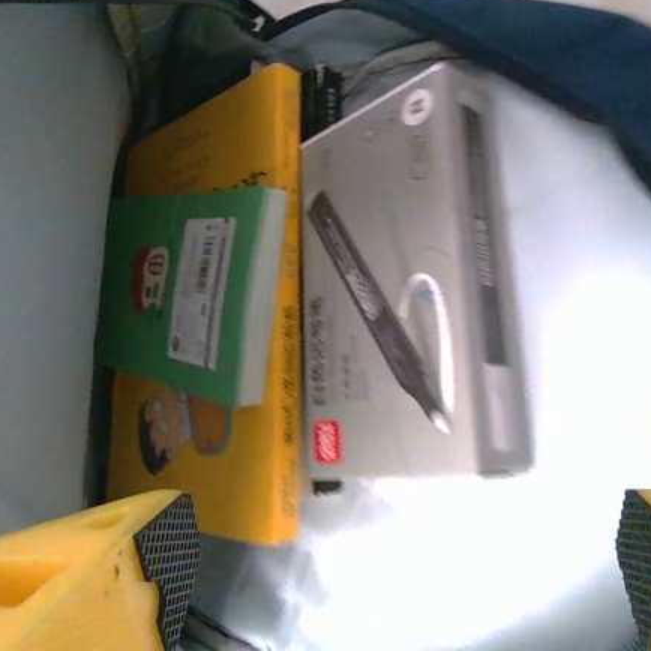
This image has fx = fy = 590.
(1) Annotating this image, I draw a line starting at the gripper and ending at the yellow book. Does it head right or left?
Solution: left
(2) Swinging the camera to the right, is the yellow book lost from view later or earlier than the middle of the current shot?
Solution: earlier
